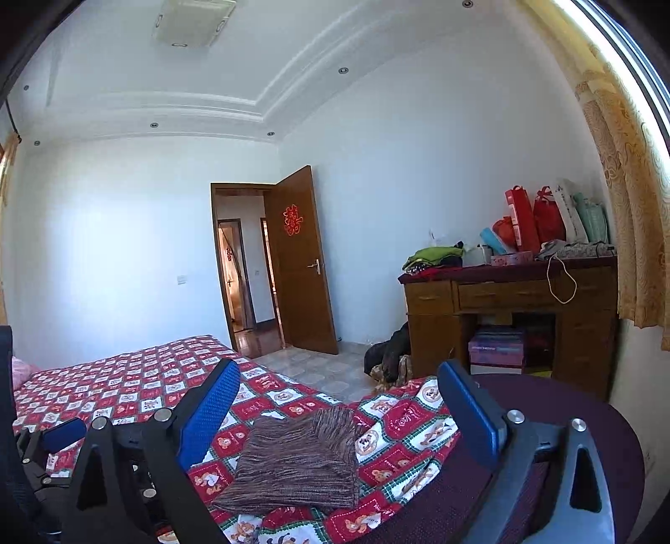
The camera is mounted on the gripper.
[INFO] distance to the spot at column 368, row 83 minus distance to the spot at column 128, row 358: 69cm.
